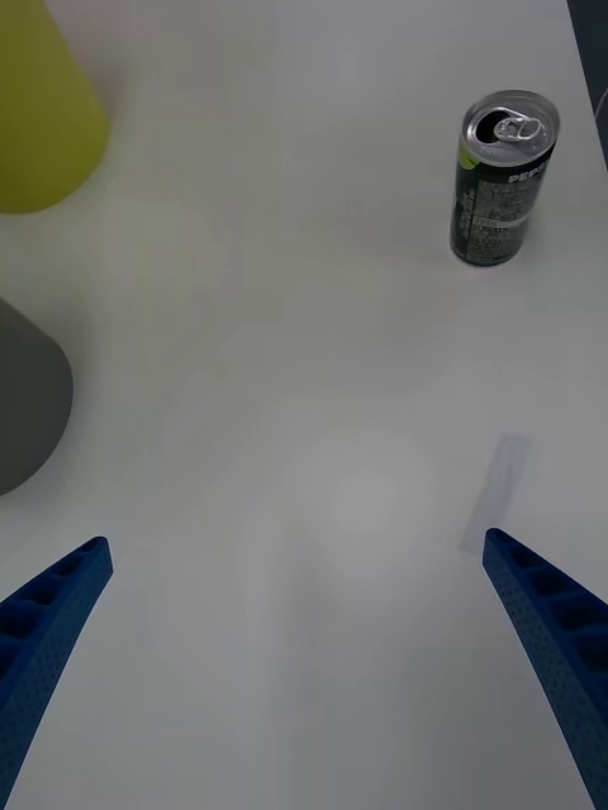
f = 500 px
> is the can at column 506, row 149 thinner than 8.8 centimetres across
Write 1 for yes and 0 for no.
1
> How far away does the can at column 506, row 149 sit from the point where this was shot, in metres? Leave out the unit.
0.272
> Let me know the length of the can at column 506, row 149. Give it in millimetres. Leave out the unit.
108
